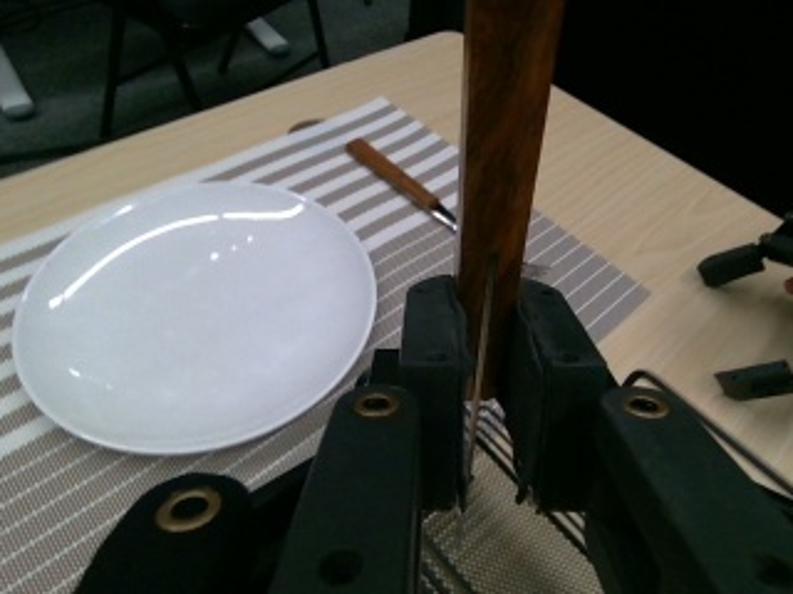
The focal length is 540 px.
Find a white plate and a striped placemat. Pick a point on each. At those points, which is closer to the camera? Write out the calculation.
White plate: pixel (194, 320), depth ≈ 32.2 cm
Striped placemat: pixel (21, 491), depth ≈ 25.7 cm
Depths: 25.7 < 32.2
Closer: striped placemat
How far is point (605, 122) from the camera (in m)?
0.52
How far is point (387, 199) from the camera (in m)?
0.41
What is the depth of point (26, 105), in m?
1.40
